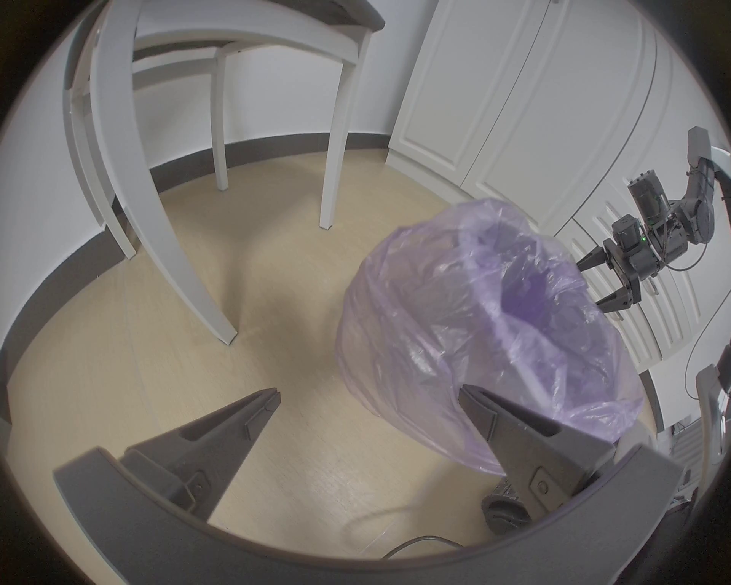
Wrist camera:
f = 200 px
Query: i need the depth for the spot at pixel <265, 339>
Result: 28.5 cm
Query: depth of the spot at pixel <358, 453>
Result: 22.3 cm
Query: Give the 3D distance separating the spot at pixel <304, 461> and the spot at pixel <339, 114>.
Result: 53.3 cm
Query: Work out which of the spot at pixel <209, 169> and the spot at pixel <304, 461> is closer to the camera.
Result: the spot at pixel <304, 461>
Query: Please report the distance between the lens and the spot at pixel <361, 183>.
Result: 67.2 cm
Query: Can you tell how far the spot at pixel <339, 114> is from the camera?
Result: 26.3 cm
